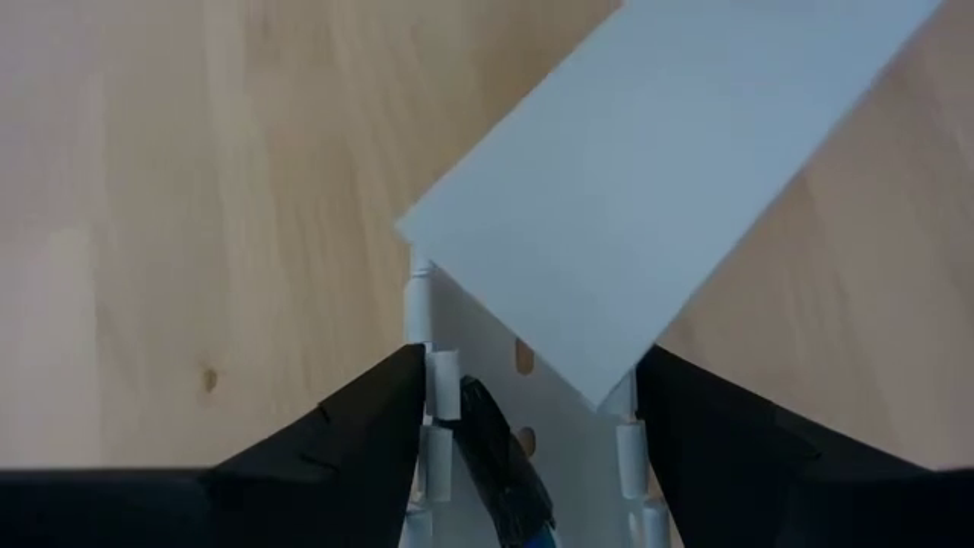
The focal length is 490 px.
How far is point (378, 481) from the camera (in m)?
0.073
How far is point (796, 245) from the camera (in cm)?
13.2
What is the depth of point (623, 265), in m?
0.086
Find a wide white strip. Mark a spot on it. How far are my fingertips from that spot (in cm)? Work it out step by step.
Where the fingertips would meet: at (536, 365), depth ≈ 11.0 cm
Wide white strip: at (583, 219), depth ≈ 8.9 cm
Forward = object depth - fingertip depth = 8.9 - 11.0 = -2.1 cm
Right of the fingertips ≈ 0.6 cm
Down from the fingertips ≈ -3.0 cm
Total distance = √(forward² + right² + down²) = √((-2.1)² + 0.6² + (-3.0)²) = 3.7 cm
